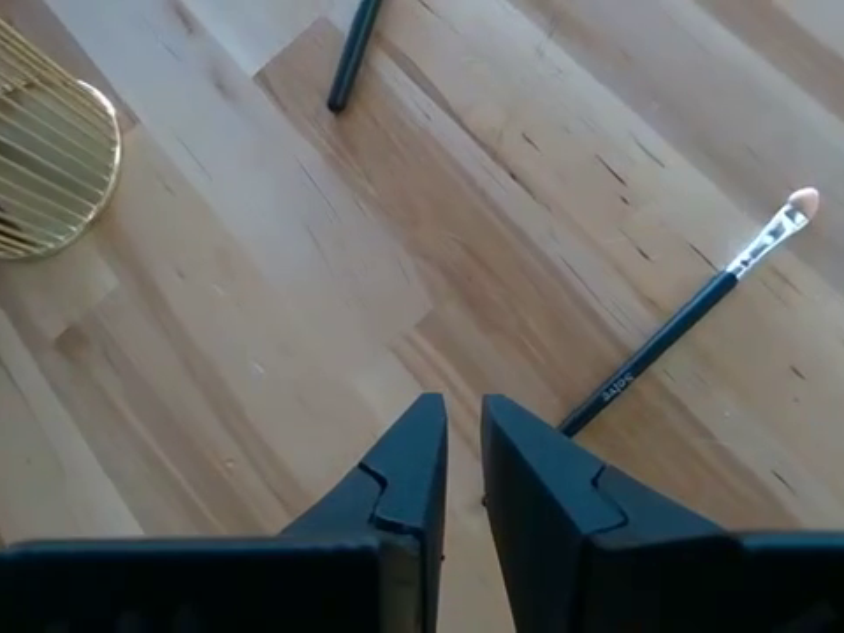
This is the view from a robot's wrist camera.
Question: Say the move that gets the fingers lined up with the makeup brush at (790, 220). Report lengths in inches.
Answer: right 4.3 inches and up 0.8 inches

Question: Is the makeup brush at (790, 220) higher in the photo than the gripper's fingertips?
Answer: yes

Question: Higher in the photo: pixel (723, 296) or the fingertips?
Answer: pixel (723, 296)

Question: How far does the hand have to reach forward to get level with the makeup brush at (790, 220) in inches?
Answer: about 3.4 inches

